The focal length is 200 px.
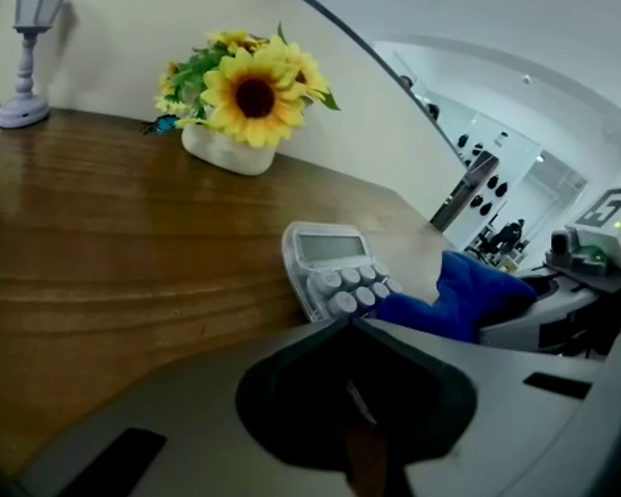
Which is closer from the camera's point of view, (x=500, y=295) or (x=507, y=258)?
(x=500, y=295)

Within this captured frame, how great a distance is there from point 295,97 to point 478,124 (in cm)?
406.8

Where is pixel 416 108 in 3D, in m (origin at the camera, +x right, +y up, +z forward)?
(0.278, 0.380, 0.407)

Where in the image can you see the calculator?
(330, 268)

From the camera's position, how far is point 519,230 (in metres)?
2.338

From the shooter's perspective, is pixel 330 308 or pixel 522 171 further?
pixel 522 171

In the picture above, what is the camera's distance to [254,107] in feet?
0.547

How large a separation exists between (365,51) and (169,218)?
42.8 cm

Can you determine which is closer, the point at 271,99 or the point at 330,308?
the point at 330,308

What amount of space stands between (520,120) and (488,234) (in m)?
2.182

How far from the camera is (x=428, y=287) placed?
251mm

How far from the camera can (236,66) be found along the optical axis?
0.121 m

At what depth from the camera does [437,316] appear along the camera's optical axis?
0.109 meters

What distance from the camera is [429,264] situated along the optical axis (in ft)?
0.999

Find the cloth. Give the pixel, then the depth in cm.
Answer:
[471,291], 10.8 cm

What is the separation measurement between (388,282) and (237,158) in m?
0.219

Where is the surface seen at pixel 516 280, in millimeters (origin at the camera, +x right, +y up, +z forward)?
(142, -28, 96)

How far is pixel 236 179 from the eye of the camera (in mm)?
233

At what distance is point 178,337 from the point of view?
3.93 inches
